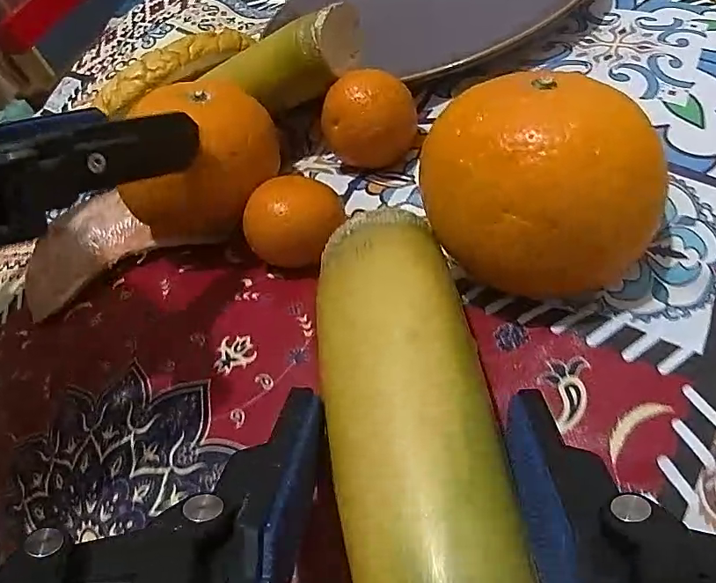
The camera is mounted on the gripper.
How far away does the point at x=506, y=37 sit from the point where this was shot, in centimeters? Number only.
19.9
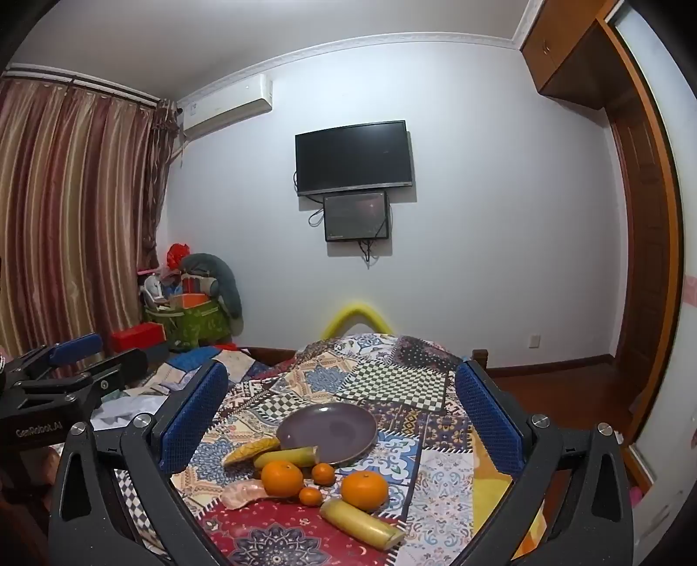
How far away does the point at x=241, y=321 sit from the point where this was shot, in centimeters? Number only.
198.1
